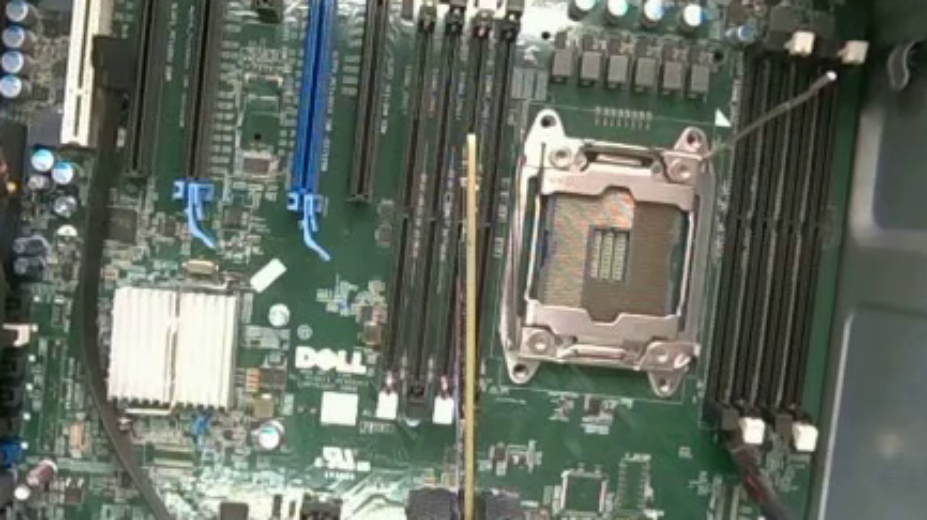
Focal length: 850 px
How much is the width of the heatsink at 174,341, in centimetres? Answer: 4.5 cm.
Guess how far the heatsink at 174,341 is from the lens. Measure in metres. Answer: 0.311 m.
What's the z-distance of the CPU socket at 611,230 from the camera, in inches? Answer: 12.6 in.
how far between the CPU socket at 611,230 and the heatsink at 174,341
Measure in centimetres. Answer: 16.8 cm.
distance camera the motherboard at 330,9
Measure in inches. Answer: 12.2 in.
